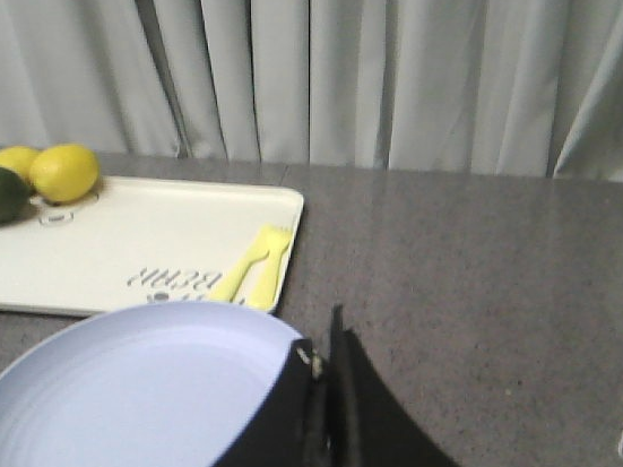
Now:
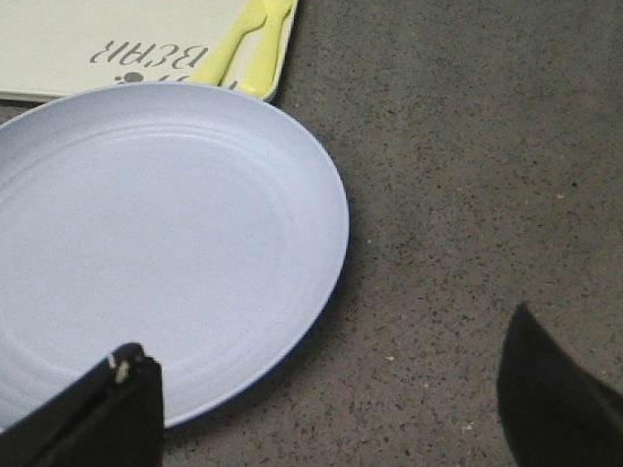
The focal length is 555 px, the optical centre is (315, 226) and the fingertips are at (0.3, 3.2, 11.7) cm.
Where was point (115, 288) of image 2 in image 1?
out of view
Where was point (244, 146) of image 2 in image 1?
[249, 349]
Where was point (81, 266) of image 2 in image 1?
[111, 447]
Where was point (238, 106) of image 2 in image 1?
[244, 318]
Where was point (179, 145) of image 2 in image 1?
[196, 349]
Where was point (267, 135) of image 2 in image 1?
[268, 340]
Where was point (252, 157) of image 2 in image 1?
[255, 358]
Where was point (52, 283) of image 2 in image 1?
[85, 462]
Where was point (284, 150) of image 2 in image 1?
[282, 352]
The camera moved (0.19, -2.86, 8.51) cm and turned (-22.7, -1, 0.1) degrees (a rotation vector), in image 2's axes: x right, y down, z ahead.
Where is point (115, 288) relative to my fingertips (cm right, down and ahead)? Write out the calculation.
In image 1: out of view, so can't triangulate
Depth ~ 29.3 cm
Right of the camera ~ -10.4 cm
Down from the camera ~ 3.3 cm
From the fingertips = (right, down, depth) - fingertips = (-10.4, 3.3, 29.3) - (0.3, 3.2, 11.7) = (-10.7, 0.1, 17.6) cm
Between the fingers? no
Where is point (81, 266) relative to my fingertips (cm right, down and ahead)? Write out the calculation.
In image 1: (111, 447)
Lens distortion: small
Without the rotation = (111, 447) rotated by (22.7, 1, -0.1) degrees = (136, 216)
Parallax in x = 136 - 81 = 55 px
Pixels from centre = 136 - 315 = -179 px
Depth = (focal length * move right - pixels from centre * move ahead) / parallax = (555 * 0.19 - (-179) * 8.51) / 55 = (105.45 - (-1523.29)) / 55 = 1628.74 / 55 = 29.6 cm
Right of the camera = (x - centre x) * depth / focal length = (81 - 315) * 29.6 / 555 = -12.5 cm
Down from the camera = (y - centre y) * depth / focal length = (266 - 226) * 29.6 / 555 = 2.1 cm
From the fingertips = (right, down, depth) - fingertips = (-12.5, 2.1, 29.6) - (0.3, 3.2, 11.7) = (-12.8, -1.1, 17.9) cm
Between the fingers? no
